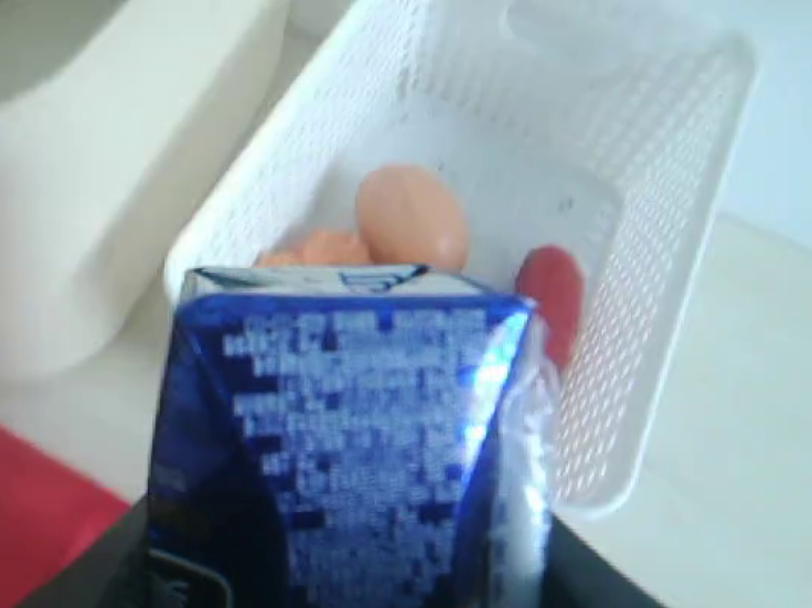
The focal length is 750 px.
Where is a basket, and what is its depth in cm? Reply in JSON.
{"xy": [576, 121], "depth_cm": 35.3}
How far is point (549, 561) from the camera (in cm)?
9.0
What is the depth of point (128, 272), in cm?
27.7
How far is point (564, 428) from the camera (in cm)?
27.6
